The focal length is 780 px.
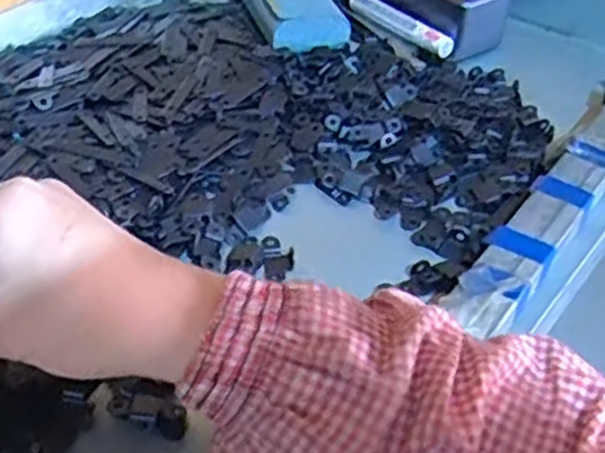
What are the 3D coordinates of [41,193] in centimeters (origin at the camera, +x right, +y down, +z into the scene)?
(-9.5, -1.2, 28.5)

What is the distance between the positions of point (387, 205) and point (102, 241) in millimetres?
215

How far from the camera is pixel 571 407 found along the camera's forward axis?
291mm

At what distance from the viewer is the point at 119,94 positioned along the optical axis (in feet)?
1.67

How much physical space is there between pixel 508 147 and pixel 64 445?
0.32 m

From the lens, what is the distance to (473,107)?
1.725ft

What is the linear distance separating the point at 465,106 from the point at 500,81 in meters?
0.05

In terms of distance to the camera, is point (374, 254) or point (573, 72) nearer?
point (374, 254)

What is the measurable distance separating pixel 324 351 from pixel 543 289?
180mm

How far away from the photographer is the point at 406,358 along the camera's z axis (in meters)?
0.28

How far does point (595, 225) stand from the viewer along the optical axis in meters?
0.45

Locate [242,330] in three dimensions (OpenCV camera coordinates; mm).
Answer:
(-21, 37, 276)

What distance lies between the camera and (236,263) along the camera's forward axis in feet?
1.36

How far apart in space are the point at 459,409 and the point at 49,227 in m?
0.16

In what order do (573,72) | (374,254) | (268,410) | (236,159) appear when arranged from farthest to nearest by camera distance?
1. (573,72)
2. (236,159)
3. (374,254)
4. (268,410)

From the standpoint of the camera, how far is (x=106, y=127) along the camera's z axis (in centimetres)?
47.9

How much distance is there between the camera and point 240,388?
0.28 meters

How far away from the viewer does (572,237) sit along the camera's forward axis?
42.9 centimetres

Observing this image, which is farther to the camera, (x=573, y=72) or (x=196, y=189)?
(x=573, y=72)

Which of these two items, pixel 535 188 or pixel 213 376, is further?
pixel 535 188

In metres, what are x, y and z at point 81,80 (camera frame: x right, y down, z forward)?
(-0.145, -0.096, 0.514)

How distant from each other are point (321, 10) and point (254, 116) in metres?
0.12

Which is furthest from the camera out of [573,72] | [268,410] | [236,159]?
[573,72]
